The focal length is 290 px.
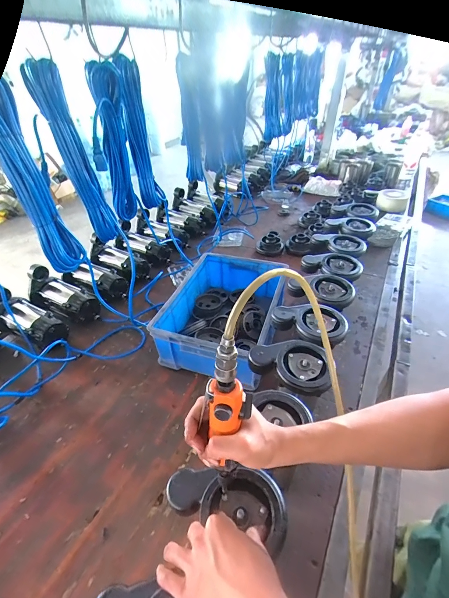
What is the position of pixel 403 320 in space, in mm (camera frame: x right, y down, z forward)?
(570, 68, 911)

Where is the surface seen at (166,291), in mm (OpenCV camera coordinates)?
(-222, -29, 1099)

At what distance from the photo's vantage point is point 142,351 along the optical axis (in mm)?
847

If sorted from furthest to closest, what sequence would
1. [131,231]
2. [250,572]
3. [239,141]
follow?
[131,231]
[239,141]
[250,572]

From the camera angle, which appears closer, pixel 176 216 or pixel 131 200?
pixel 131 200

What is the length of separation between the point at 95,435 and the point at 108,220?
49.6 centimetres

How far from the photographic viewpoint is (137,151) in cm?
76.8

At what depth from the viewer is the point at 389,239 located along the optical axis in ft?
4.236

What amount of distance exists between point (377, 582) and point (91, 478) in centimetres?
54.2

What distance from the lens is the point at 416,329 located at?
200.7 centimetres

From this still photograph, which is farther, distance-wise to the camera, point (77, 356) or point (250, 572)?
point (77, 356)

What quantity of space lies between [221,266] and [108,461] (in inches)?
25.46

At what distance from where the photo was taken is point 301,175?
6.466 feet

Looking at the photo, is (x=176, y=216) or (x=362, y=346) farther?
(x=176, y=216)

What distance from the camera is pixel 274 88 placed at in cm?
142.1

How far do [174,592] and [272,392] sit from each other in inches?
11.46

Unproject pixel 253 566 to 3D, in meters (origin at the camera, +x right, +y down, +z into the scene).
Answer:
(0.028, 0.265, 0.283)

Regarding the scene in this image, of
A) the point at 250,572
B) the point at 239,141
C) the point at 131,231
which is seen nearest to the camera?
the point at 250,572

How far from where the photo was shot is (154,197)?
2.796 feet

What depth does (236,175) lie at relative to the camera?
182.8 centimetres

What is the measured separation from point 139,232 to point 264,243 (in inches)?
22.25

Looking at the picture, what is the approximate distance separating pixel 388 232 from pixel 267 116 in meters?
0.867

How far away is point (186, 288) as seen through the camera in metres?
0.882
